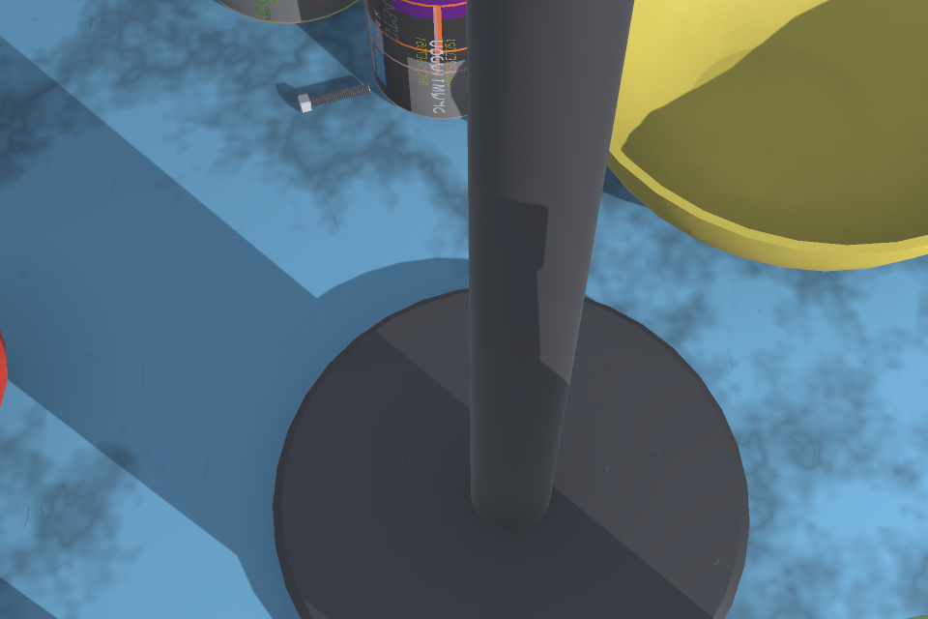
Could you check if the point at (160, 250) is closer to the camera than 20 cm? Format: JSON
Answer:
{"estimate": false}
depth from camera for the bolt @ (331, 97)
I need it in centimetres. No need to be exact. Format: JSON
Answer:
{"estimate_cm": 46}
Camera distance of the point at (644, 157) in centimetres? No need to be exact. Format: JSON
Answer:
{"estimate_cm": 43}
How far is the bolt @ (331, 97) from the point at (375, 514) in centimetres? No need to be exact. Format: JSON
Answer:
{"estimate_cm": 16}
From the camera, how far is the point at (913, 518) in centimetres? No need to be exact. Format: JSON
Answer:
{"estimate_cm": 39}
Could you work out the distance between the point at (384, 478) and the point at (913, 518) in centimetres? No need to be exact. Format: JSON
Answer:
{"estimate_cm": 16}
